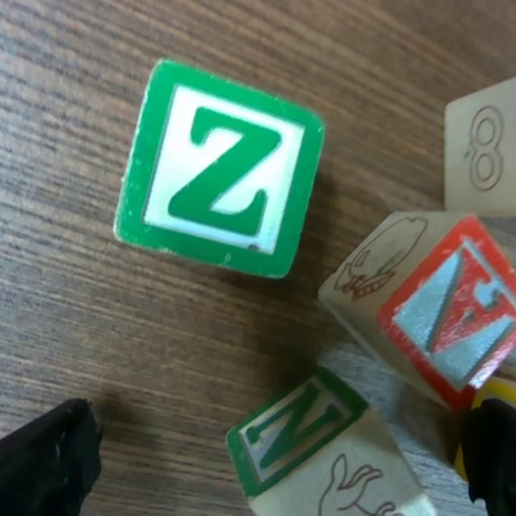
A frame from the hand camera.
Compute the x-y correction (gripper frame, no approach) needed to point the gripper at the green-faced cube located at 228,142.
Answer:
Move the gripper 0.009 m to the left and 0.055 m up.
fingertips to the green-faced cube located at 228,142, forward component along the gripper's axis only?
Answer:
That'd be 0.009 m.
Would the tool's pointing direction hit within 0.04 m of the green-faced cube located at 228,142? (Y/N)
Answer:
N.
